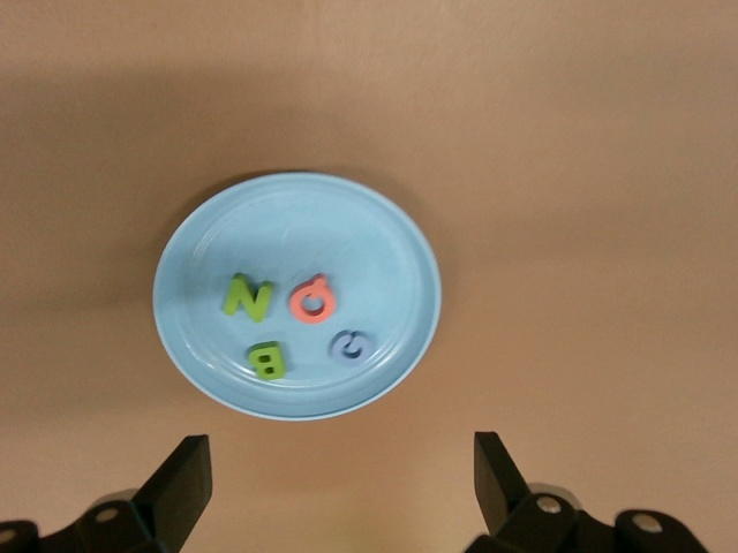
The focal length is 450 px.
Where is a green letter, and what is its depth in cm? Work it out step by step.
Pixel: (239, 294)
Edge pixels: (229, 292), (267, 304)
Span in the image = sqrt((267 - 229)^2 + (304 - 292)^2) = 40 px
True span: about 2.8 cm
Distance = focal length * true span / span in the image = 450 * 2.8 / 40 = 31.5 cm
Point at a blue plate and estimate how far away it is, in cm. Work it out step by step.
Pixel: (285, 229)
Edge pixels: (153, 296), (439, 296)
Span in the image = 439 - 153 = 286 px
True span: about 19.5 cm
Distance = focal length * true span / span in the image = 450 * 19.5 / 286 = 30.7 cm
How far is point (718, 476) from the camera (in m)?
0.507
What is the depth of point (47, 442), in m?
0.364
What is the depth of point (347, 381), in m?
0.361
